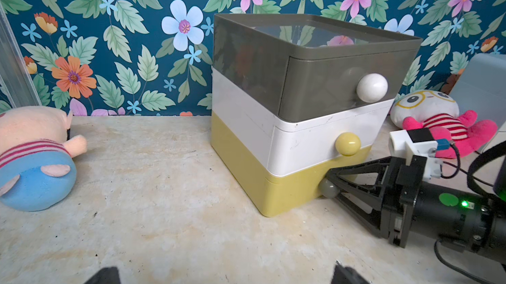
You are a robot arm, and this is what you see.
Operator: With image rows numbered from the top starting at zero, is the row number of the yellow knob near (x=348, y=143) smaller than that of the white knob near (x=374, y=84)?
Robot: no
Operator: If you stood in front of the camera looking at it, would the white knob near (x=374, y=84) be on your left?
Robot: yes
